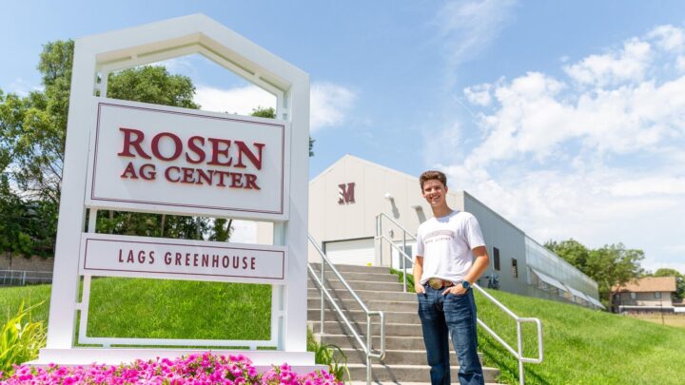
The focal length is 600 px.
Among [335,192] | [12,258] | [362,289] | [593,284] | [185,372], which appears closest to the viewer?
[185,372]

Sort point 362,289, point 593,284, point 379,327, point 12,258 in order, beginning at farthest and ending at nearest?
point 593,284
point 12,258
point 362,289
point 379,327

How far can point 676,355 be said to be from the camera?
433 inches

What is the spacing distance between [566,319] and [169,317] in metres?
7.26

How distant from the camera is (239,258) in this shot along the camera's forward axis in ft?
14.9

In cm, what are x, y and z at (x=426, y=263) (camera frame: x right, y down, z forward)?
(58, 49, 414)

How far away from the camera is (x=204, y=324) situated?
768 cm

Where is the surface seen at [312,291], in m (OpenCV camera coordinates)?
(-0.42, 1.40, 8.54)

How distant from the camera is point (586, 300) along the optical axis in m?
38.1

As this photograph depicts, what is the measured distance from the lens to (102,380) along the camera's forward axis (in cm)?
363

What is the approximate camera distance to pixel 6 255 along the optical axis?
26.0 m

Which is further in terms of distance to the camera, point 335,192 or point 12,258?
point 12,258

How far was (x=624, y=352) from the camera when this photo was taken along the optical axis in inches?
388

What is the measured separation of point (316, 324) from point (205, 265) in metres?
3.02

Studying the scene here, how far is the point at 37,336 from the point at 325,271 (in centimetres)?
439

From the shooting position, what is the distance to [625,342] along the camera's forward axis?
1080 cm

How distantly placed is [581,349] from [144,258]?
6831 mm

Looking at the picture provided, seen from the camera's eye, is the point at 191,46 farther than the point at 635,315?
No

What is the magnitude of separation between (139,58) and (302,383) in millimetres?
2881

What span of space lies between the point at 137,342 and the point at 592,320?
10.5 metres

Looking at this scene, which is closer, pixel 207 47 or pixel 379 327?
pixel 207 47

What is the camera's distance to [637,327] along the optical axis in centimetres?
1404

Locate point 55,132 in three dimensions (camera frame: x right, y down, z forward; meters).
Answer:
(-11.31, -2.36, 23.80)
